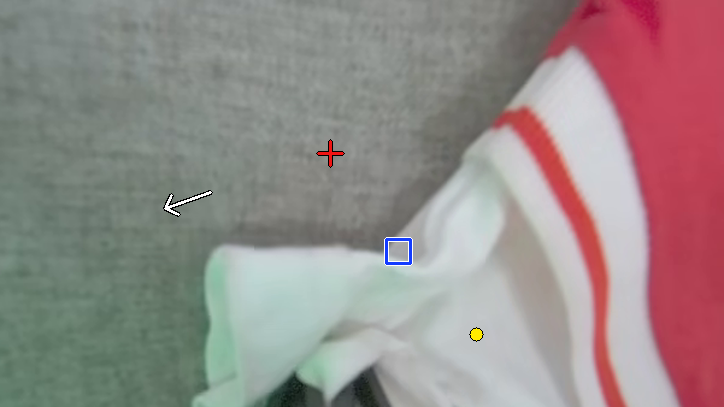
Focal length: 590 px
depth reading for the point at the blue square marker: 0.091 metres
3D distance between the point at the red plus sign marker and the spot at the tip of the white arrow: 0.023 metres
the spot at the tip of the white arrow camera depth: 0.074 metres
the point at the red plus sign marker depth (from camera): 0.083 metres
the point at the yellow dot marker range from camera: 0.096 metres
